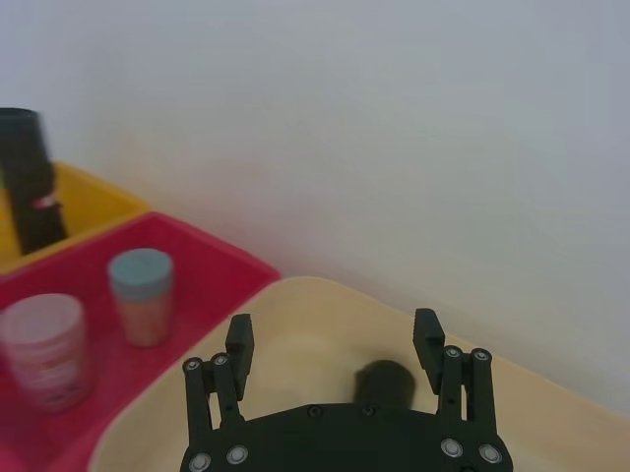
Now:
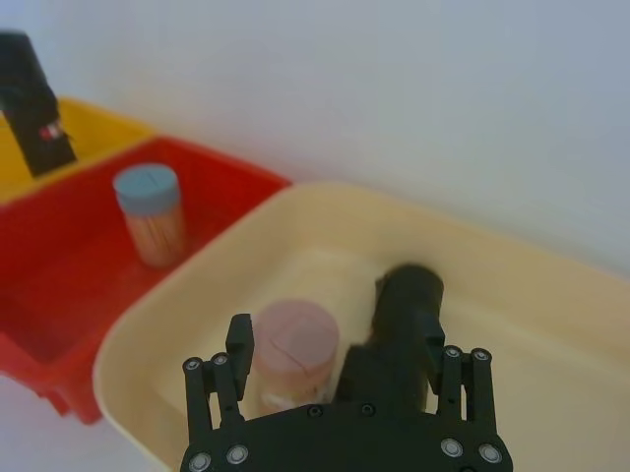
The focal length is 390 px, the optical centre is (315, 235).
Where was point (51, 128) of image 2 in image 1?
[47, 201]
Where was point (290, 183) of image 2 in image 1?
[278, 275]
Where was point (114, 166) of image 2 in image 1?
[108, 245]
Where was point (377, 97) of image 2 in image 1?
[366, 202]
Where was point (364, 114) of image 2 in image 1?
[353, 215]
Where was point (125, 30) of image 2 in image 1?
[130, 110]
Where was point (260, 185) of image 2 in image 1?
[249, 276]
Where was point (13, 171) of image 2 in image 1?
out of view
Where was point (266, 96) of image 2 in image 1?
[261, 186]
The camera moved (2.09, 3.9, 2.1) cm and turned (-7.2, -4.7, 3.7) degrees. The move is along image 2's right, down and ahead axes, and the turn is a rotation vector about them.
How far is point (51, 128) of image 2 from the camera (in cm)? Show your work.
Same point in image 1: (47, 201)
Lens distortion: small
Corrected for the turn = (47, 201) rotated by (7.2, 4.7, -3.7) degrees = (85, 170)
Disparity in y = 170 - 128 = 42 px
Pixels from centre = 170 - 235 = -65 px
Depth = (focal length · move down - pixels from centre · move ahead) / disparity = (390 · 3.9 - (-65) · 2.1) / 42 = (1521 - (-136.5)) / 42 = 1657.5 / 42 = 39.5 cm
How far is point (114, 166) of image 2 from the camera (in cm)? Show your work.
Same point in image 1: (108, 245)
Lens distortion: small
Corrected for the turn = (108, 245) rotated by (7.2, 4.7, -3.7) degrees = (146, 208)
Disparity in y = 208 - 166 = 42 px
Pixels from centre = 208 - 235 = -27 px
Depth = (focal length · move down - pixels from centre · move ahead) / disparity = (390 · 3.9 - (-27) · 2.1) / 42 = (1521 - (-56.7)) / 42 = 1577.7 / 42 = 37.6 cm
